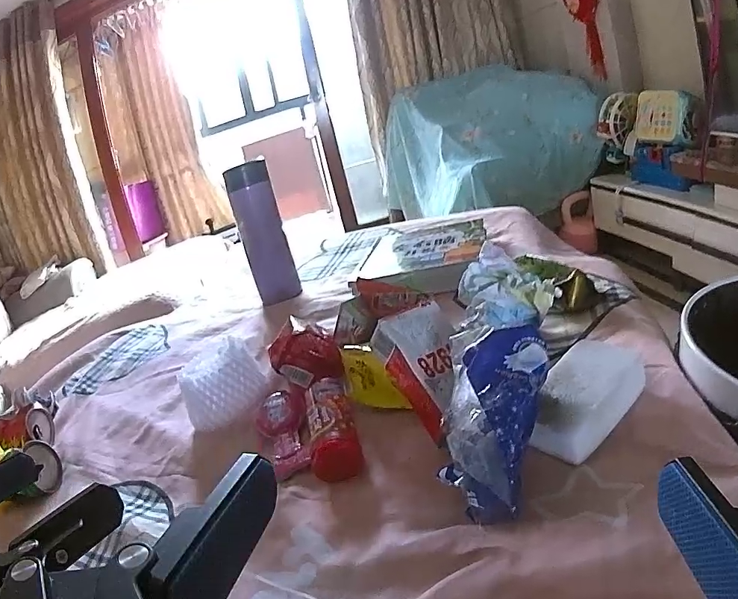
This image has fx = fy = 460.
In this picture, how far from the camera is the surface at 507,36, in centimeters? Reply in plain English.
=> Relative to the camera, the surface at 507,36 sits at a depth of 234.4 cm.
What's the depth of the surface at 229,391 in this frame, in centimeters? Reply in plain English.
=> The range from the camera to the surface at 229,391 is 37.9 cm.
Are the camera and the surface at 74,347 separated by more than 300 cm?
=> no
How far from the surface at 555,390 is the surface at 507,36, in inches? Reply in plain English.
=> The actual distance between the surface at 507,36 and the surface at 555,390 is close to 107.8 in.
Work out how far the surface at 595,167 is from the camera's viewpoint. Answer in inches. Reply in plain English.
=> The camera is separated from the surface at 595,167 by 64.0 in.
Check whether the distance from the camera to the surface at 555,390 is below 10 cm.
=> no
